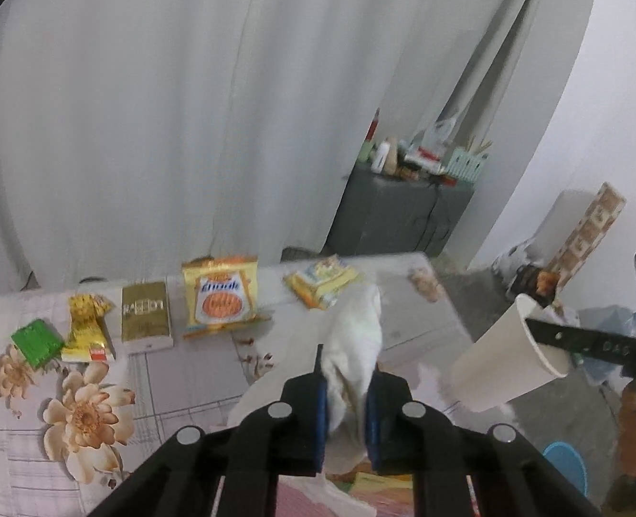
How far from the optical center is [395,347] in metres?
0.307

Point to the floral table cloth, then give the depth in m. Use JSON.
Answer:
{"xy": [174, 383], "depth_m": 0.221}

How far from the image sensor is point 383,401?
7.7cm

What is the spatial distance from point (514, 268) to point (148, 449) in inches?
63.90

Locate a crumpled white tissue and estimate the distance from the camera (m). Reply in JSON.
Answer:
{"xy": [356, 335], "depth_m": 0.100}

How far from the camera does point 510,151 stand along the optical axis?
1.019 m

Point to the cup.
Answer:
(497, 369)

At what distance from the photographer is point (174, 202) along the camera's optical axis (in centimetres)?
78.1

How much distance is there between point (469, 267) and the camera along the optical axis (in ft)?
4.352

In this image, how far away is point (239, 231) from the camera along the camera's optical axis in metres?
0.936

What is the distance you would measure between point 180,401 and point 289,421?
0.641ft

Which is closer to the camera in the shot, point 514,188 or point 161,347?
point 161,347

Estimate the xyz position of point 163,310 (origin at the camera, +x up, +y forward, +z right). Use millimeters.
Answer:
(-46, 249, -148)

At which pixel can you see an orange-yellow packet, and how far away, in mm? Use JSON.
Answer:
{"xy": [221, 297], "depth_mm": 284}

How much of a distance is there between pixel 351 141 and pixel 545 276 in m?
1.096

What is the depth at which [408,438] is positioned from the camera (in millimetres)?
63

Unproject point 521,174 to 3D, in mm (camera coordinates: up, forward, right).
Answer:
(383, 997, 851)

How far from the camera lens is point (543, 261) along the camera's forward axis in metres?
1.348

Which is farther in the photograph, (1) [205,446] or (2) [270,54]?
(2) [270,54]

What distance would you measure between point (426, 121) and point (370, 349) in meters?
1.273

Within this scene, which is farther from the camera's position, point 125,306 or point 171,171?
point 171,171

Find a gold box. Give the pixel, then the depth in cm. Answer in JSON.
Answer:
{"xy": [145, 314], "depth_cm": 23.8}

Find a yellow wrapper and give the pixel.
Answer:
(88, 328)
